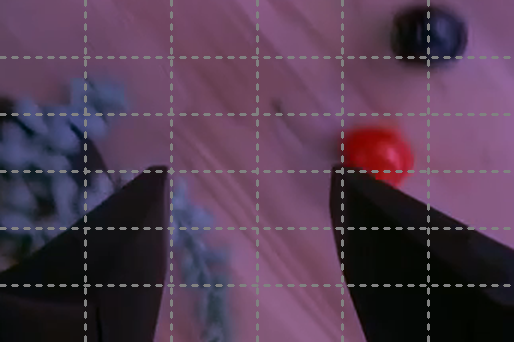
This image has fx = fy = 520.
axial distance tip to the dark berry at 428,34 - 7 cm
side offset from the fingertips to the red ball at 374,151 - 5 cm to the right
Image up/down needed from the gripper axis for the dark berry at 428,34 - up
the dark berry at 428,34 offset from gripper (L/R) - 6 cm to the right
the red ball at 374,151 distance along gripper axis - 7 cm
